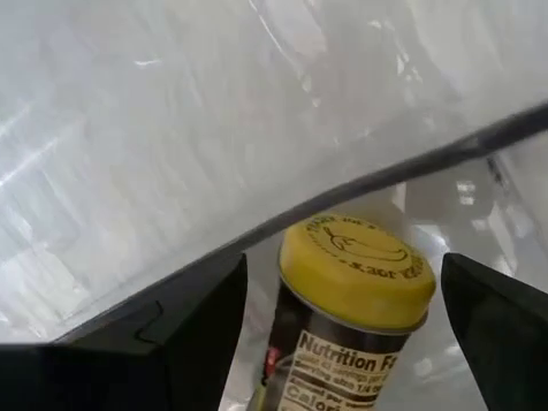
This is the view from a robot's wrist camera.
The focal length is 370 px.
How far are the fingers' ends from the yellow-lidded spice jar at <352, 313>?
0.022m.
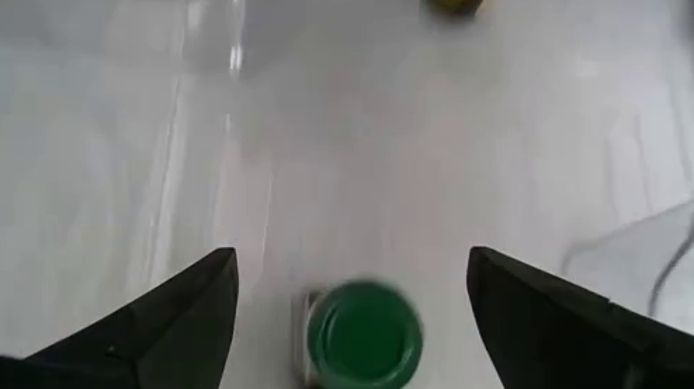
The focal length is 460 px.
How far are the fingers' ends from the green jar at <364, 336>?
0.069m.
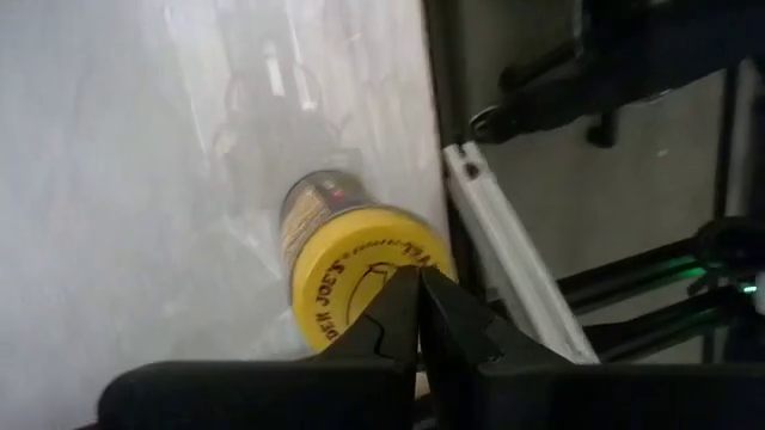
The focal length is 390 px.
How far are the fingers' ends from the stray yellow-lidded jar at <357, 269>?
0.023m.
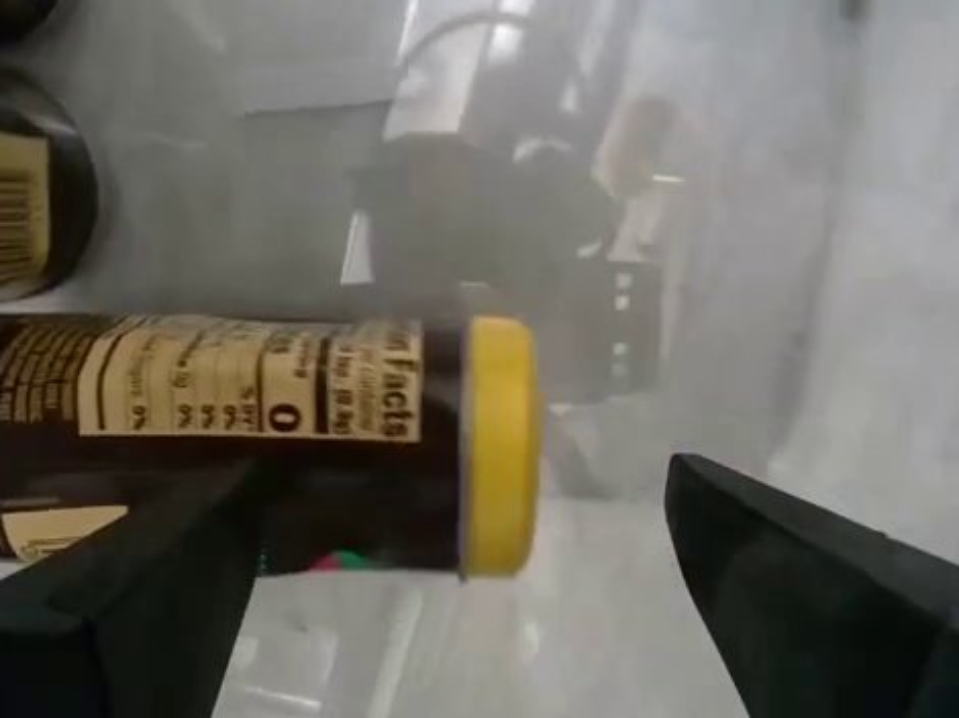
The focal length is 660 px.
How far are the fingers' ends from the yellow-lidded spice jar?
0.045m.
